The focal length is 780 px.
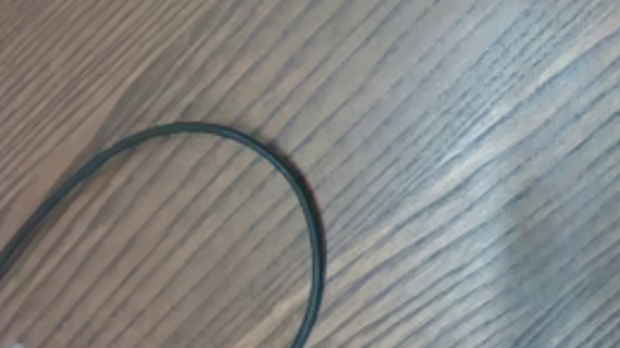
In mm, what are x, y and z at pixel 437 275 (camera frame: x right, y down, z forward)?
(53, 42, 317)

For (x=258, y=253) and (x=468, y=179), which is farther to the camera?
(x=258, y=253)

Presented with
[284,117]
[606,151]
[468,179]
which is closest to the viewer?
[606,151]

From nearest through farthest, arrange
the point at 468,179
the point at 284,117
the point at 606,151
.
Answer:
the point at 606,151, the point at 468,179, the point at 284,117

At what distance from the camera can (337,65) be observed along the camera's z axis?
331mm

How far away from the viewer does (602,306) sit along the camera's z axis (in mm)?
292

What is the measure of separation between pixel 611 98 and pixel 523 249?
0.070 meters

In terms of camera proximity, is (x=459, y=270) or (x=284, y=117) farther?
(x=284, y=117)

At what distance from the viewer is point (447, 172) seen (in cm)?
31.4

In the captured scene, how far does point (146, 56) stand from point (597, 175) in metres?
0.205

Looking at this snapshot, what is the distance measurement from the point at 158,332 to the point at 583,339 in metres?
0.185

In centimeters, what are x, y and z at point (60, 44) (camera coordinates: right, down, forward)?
(-11.1, -6.0, 38.2)

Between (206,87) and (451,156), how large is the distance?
0.114 m

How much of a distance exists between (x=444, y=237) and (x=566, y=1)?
0.354ft

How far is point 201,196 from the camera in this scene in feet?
1.168

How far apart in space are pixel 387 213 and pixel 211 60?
0.341 ft

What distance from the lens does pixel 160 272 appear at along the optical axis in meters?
0.364

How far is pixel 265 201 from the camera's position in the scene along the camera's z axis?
0.345 m

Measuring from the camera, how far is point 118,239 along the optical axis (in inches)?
14.65

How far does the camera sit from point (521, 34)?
301 mm

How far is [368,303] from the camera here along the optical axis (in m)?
0.328

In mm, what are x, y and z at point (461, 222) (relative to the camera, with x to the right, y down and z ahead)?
(62, 20, 312)
